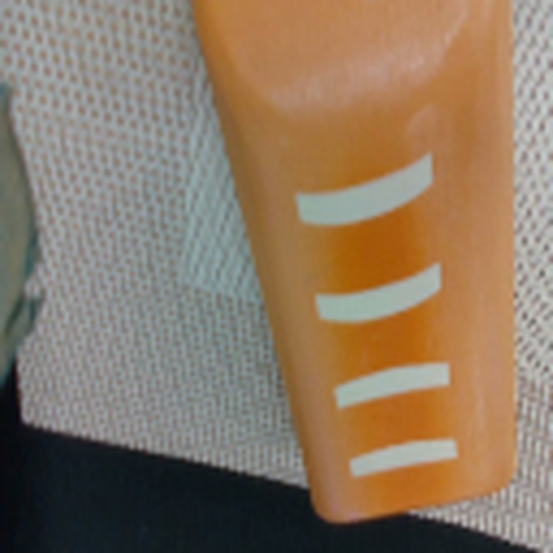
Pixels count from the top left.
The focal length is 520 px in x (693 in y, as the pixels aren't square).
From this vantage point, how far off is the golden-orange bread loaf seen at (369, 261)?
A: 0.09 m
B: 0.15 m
A
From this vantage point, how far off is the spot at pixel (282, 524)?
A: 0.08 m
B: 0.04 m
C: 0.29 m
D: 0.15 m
D
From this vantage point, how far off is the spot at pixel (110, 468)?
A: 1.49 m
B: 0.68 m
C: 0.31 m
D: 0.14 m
D
